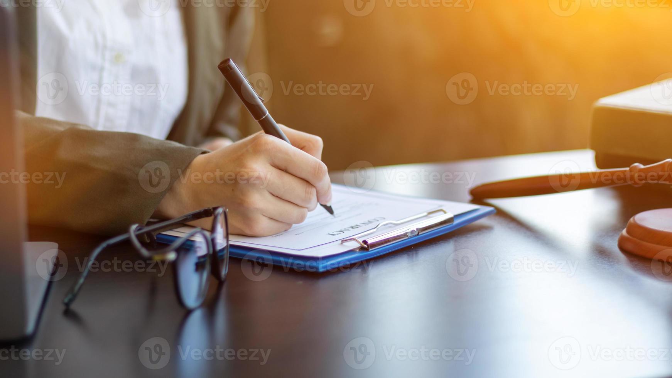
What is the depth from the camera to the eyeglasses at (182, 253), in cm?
123.5
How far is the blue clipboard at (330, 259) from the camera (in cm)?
130.5
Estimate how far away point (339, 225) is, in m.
1.395
